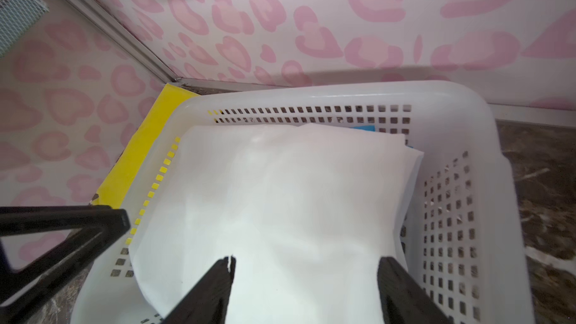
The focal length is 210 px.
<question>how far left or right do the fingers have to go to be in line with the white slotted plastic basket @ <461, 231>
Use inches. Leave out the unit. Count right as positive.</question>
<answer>4.5</answer>
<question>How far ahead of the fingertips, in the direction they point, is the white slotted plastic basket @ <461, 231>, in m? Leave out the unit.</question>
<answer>0.049</answer>
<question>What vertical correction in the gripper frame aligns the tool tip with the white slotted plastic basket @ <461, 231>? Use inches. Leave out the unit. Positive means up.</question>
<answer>-1.1</answer>
